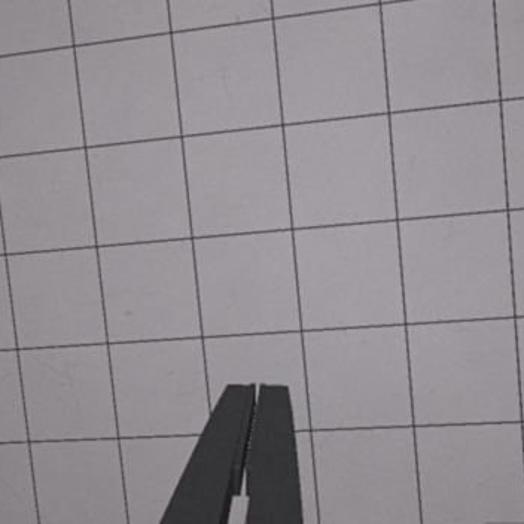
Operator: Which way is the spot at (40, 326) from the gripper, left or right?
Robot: left
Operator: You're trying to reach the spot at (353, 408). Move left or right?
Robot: right
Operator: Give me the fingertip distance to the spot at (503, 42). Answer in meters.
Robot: 0.174 meters
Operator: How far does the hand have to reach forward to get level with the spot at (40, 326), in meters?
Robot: 0.085 meters
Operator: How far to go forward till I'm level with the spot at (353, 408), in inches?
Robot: 2.7 inches
